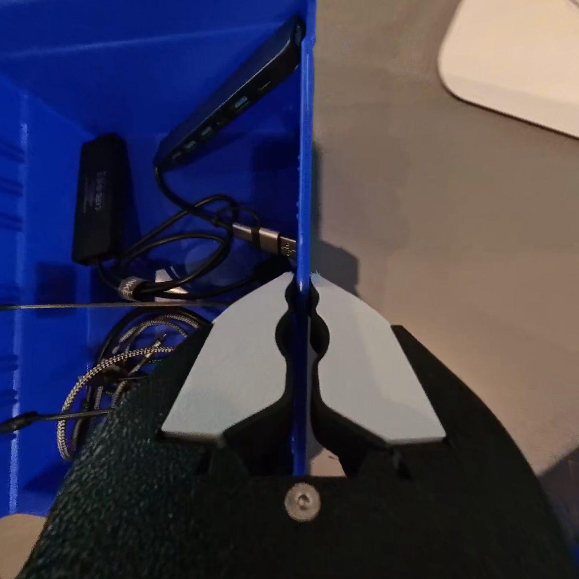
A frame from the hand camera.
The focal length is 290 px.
Question: Guess how far the hubs seen at column 99, row 198 is from the lens. Give it in centimetres.
Answer: 22.3 cm.

Question: Find out if point column 546, row 263 is farther than 26 cm from the camera
(yes/no)
Answer: No.

Question: Point column 107, row 555 is how far from the camera, in centimetres?
Answer: 4.3 cm.

